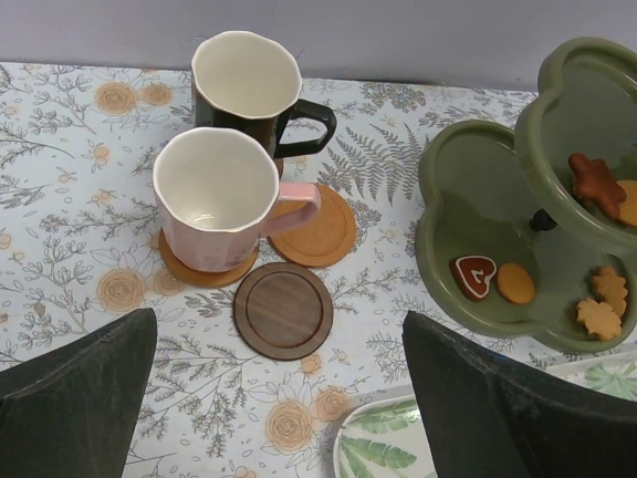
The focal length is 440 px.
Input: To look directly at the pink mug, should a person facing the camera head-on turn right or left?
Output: right
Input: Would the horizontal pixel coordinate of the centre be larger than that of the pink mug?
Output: yes
